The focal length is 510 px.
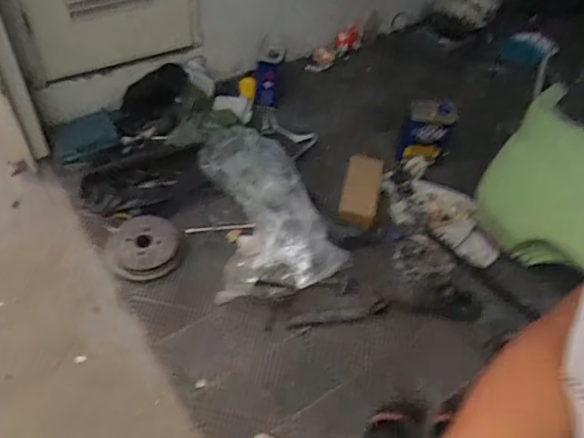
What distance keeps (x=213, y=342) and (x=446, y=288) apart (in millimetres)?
747

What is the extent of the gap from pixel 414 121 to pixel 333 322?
32.24 inches

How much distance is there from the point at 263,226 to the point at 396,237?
1.601 feet

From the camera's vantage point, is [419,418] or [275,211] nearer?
[419,418]

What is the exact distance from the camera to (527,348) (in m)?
0.466

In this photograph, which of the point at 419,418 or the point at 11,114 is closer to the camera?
the point at 419,418

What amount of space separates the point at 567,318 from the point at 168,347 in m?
1.191

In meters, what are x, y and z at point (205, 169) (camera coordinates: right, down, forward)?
(-0.309, -0.174, 1.802)

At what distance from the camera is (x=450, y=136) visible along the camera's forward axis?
80.24 inches

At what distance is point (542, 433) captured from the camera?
440mm

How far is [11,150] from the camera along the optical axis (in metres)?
1.777

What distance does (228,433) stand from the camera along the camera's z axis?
1.386 meters

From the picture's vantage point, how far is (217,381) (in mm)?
1458

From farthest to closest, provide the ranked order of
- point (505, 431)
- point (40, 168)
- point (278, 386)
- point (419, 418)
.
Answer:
1. point (40, 168)
2. point (278, 386)
3. point (419, 418)
4. point (505, 431)

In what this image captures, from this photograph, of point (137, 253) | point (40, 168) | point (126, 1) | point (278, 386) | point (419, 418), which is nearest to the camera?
point (419, 418)

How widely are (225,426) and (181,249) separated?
0.597 m

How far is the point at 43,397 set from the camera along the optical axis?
1377 mm

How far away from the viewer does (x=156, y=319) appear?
1.567 metres

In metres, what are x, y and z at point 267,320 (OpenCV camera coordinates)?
(-0.077, 0.310, 1.565)

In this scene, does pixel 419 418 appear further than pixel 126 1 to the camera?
No

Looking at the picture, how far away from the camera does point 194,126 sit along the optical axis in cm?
195.0

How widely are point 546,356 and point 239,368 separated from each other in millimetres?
1145

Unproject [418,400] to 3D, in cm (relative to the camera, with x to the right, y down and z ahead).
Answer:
(34.6, 49.8, 142.4)
